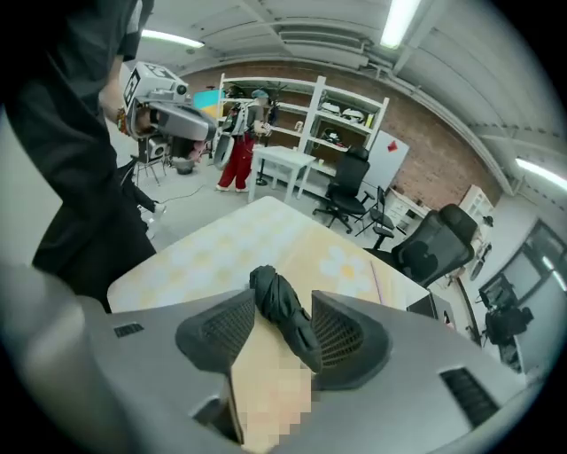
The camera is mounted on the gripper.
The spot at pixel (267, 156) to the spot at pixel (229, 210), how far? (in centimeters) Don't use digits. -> Eighty-nine centimetres
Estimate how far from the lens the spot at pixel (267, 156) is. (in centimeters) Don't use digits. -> One hundred forty-five centimetres
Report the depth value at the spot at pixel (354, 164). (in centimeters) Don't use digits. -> One hundred seventy-five centimetres
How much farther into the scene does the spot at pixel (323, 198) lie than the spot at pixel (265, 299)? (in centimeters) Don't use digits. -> Two hundred fifty-three centimetres
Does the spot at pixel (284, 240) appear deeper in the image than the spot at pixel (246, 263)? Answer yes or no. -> Yes
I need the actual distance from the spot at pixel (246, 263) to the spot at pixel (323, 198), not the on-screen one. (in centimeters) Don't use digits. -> Two hundred seventy-one centimetres
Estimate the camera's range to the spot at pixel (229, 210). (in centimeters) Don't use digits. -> One hundred eighty centimetres
